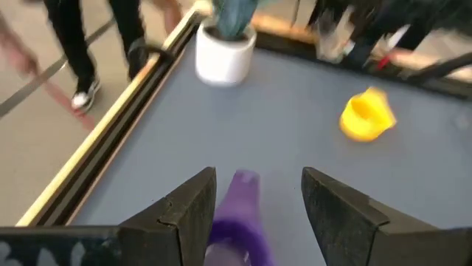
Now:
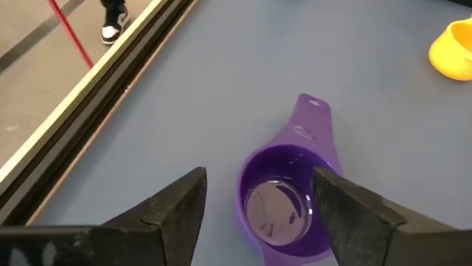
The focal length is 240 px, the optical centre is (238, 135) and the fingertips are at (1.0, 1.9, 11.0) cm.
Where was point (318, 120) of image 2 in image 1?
[247, 195]
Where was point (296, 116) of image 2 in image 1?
[230, 192]
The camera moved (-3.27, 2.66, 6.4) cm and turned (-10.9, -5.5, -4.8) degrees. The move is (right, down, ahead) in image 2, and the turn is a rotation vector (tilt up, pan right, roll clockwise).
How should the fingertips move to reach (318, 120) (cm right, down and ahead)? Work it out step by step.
Same point in image 1: (247, 195)
Lens distortion: small
With the camera's turn undone = (247, 195) rotated by (10.9, 5.5, 4.8) degrees = (267, 150)
Shift in x = 267 − 318 = -51 px
Pixels from centre = 267 − 238 = 29 px
Depth = (focal length × move right − pixels from centre × move ahead) / shift = (240 × (-3.27) − 29 × 6.4) / (-51) = (-784.8 − 185.6) / (-51) = -970.4 / (-51) = 19.0 cm
Right of the camera = (x − centre x) × depth / focal length = (318 − 238) × 19.0 / 240 = 6.3 cm
Down from the camera = (y − centre y) × depth / focal length = (120 − 135) × 19.0 / 240 = -1.2 cm
From the fingertips = (right, down, depth) − fingertips = (6.3, -1.2, 19.0) − (1.0, 1.9, 11.0) = (5.3, -3.1, 8.0) cm
Would closing now pinch that exact spot? no
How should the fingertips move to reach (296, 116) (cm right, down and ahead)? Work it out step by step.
Same point in image 1: (230, 192)
Lens distortion: small
With the camera's turn undone = (230, 192) rotated by (10.9, 5.5, 4.8) degrees = (250, 145)
Shift in x = 250 − 296 = -46 px
Pixels from centre = 250 − 238 = 12 px
Depth = (focal length × move right − pixels from centre × move ahead) / shift = (240 × (-3.27) − 12 × 6.4) / (-46) = (-784.8 − 76.8) / (-46) = -861.6 / (-46) = 18.7 cm
Right of the camera = (x − centre x) × depth / focal length = (296 − 238) × 18.7 / 240 = 4.5 cm
Down from the camera = (y − centre y) × depth / focal length = (116 − 135) × 18.7 / 240 = -1.5 cm
From the fingertips = (right, down, depth) − fingertips = (4.5, -1.5, 18.7) − (1.0, 1.9, 11.0) = (3.5, -3.4, 7.7) cm
Would closing now pinch that exact spot? no
